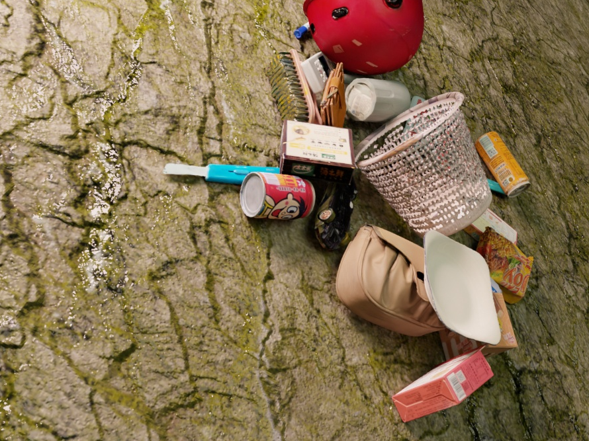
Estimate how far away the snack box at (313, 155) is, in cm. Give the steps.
Opposite edges: (280, 146), (353, 157)
Actual size ≈ 11.6 cm
Apparent size = √((353 − 280)² + (157 − 146)²) = 74 px
Focal length ≈ 610 px
Distance from the camera = focal length × actual size ÷ apparent size = 610 × 11.6 ÷ 74 = 95.6 cm
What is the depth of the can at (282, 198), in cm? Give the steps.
Opposite edges: (239, 193), (315, 199)
Actual size ≈ 11.1 cm
Apparent size = √((315 − 239)² + (199 − 193)²) = 76 px
Distance from the camera = focal length × actual size ÷ apparent size = 610 × 11.1 ÷ 76 = 89.1 cm
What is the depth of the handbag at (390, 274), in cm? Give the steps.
Opposite edges: (389, 231), (389, 330)
Actual size ≈ 15.4 cm
Apparent size = 330 − 231 = 99 px
Distance from the camera = focal length × actual size ÷ apparent size = 610 × 15.4 ÷ 99 = 94.9 cm
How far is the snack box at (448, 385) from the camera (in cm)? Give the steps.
Opposite edges: (398, 413), (488, 363)
Actual size ≈ 15.2 cm
Apparent size = √((488 − 398)² + (413 − 363)²) = 103 px
Distance from the camera = focal length × actual size ÷ apparent size = 610 × 15.2 ÷ 103 = 90.0 cm
